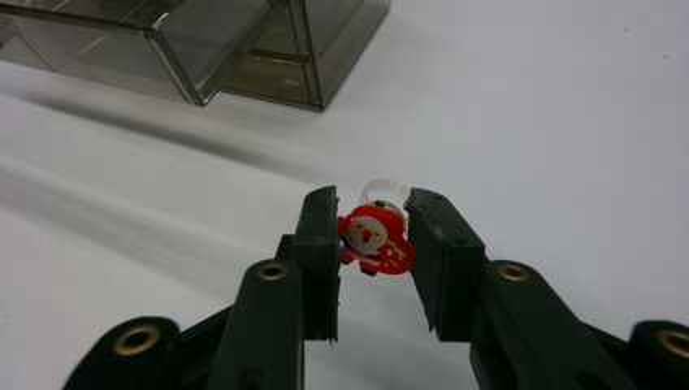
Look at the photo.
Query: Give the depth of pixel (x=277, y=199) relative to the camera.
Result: About 7.2 in.
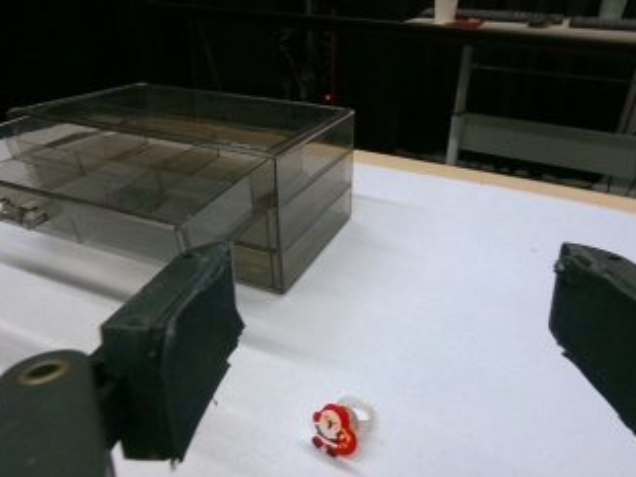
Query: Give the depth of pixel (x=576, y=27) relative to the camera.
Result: About 40.9 in.
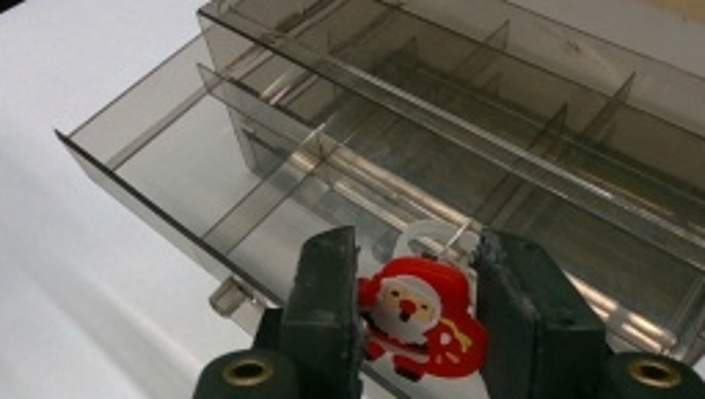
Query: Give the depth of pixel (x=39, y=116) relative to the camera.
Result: About 15.5 in.
